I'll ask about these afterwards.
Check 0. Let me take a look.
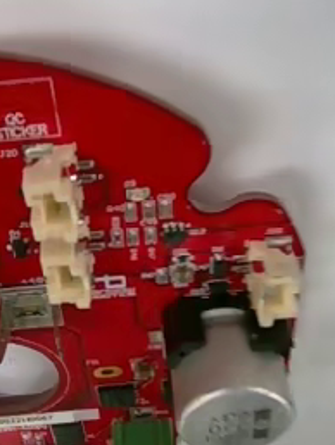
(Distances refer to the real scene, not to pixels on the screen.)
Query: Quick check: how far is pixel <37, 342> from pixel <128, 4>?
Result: 4.8 cm
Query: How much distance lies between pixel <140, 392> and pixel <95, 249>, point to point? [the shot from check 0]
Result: 3.2 cm
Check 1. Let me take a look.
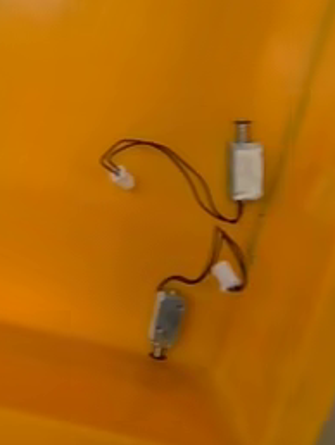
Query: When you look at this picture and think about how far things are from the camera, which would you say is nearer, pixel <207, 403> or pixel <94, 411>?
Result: pixel <94, 411>
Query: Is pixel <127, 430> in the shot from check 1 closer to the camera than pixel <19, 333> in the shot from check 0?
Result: no
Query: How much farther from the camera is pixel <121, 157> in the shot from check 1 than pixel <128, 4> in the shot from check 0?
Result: 17.0 cm
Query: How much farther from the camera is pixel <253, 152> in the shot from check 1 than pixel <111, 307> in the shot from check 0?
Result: 15.8 cm
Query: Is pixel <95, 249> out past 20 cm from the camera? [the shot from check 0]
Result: no
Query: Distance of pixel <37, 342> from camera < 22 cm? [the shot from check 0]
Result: yes
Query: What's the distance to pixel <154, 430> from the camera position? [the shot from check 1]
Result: 21.5 cm
